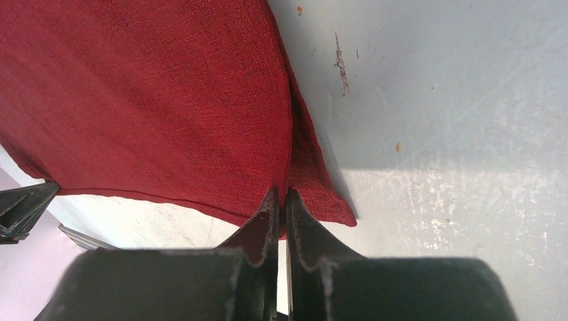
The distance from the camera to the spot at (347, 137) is 128 mm.
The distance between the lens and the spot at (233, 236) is 87 mm.
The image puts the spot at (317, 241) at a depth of 81 mm.
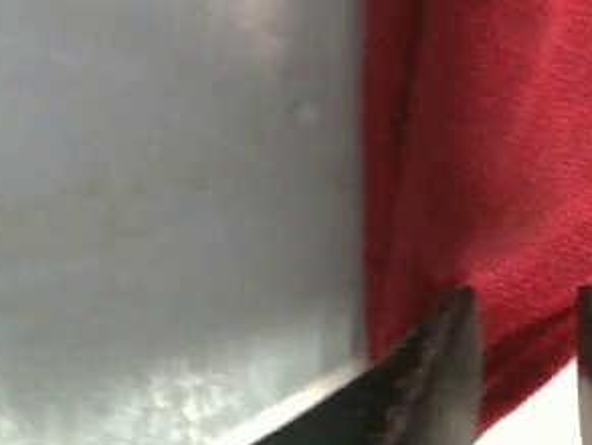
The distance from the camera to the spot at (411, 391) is 96 mm.
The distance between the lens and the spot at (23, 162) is 95 mm.
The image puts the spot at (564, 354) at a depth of 171 mm.
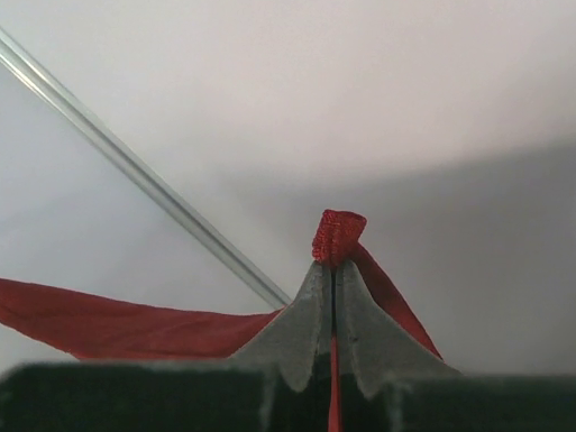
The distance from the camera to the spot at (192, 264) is 887 mm.
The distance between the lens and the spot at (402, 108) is 394 mm.
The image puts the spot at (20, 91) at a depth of 770 mm.
